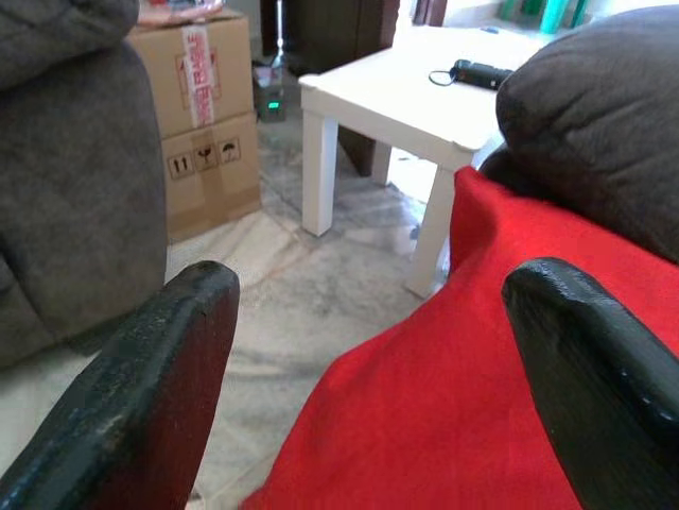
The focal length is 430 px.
Input: So how far away from us is the surface at (106, 277) in this picture?
Output: 0.622 m or so.
Input: distance the surface at (484, 301) and the surface at (608, 259)
Output: Around 0.080 m.
Input: Report the depth value at the surface at (59, 123).
Output: Its depth is about 0.473 m.
Input: Estimate the distance from the camera to the surface at (256, 220).
Output: The surface at (256, 220) sits about 0.995 m away.
Input: Find the distance between the surface at (346, 312) and the camera.
Output: I'd estimate 0.827 m.
Input: Please report the distance between the lens and the surface at (608, 259).
Output: Somewhere near 0.268 m.
